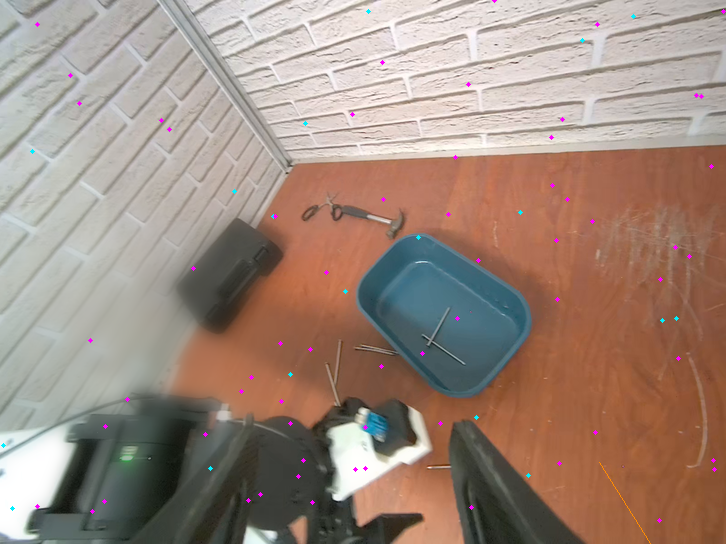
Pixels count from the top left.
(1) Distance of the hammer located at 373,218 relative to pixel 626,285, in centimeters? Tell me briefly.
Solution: It's about 42.9 centimeters.
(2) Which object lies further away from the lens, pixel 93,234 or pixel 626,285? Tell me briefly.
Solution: Pixel 93,234, I'd say.
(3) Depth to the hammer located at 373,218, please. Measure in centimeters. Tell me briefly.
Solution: Somewhere near 66.0 centimeters.
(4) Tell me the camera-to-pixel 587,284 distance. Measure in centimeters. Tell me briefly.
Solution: Roughly 43.9 centimeters.
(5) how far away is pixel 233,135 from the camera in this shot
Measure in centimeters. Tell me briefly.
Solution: About 85.0 centimeters.
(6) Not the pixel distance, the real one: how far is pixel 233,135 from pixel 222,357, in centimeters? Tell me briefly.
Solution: Somewhere around 57.1 centimeters.
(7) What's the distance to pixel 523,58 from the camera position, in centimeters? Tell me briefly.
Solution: I'd estimate 48.7 centimeters.
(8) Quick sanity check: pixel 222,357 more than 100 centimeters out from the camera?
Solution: Nope.
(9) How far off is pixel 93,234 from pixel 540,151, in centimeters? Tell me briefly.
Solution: It comes to 91.2 centimeters.
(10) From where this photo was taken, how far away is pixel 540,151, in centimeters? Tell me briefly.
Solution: Close to 58.7 centimeters.
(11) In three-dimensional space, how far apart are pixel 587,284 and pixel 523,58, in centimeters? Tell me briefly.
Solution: Best guess: 34.3 centimeters.
